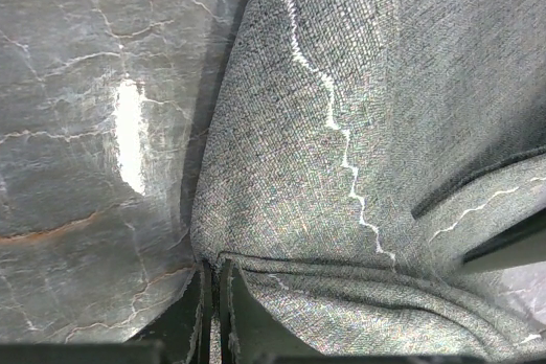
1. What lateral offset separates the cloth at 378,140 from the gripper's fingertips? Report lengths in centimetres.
Right by 6.4 cm
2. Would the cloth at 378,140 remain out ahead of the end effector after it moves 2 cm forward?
Yes
